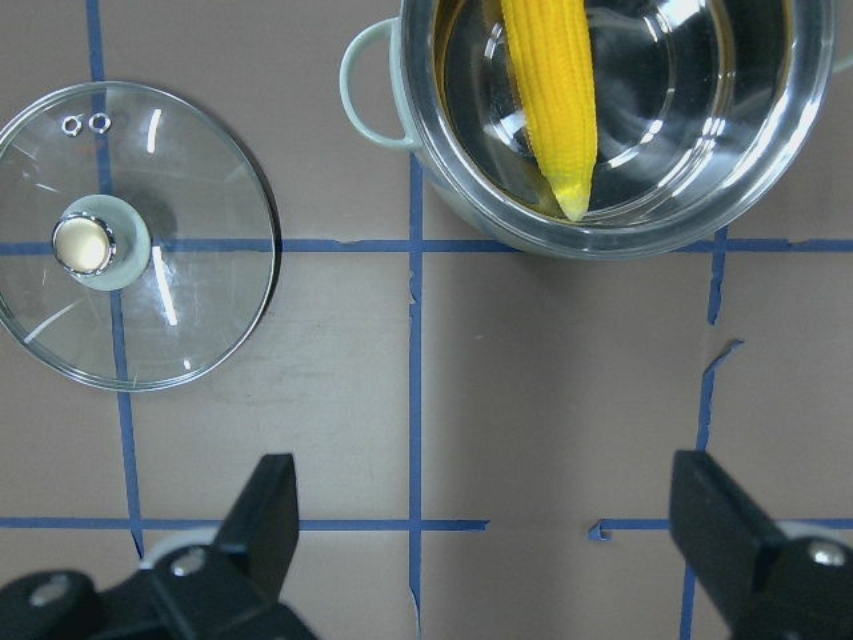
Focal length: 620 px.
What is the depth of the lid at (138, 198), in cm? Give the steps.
Actual size: about 23.9 cm
Edge pixels: (138, 85), (138, 389)
Size in the image = 389 - 85 = 304 px
Distance = focal length * actual size / size in the image = 620 * 23.9 / 304 = 48.7 cm
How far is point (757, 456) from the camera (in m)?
0.523
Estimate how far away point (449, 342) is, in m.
0.506
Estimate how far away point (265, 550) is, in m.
0.119
